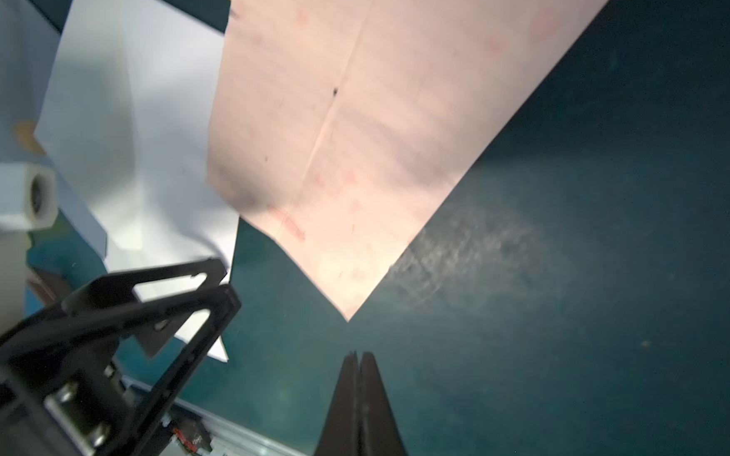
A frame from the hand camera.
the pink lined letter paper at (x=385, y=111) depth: 134 mm
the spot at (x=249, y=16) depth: 140 mm
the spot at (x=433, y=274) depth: 161 mm
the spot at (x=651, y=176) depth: 108 mm
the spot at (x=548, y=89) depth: 108 mm
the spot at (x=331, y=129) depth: 148 mm
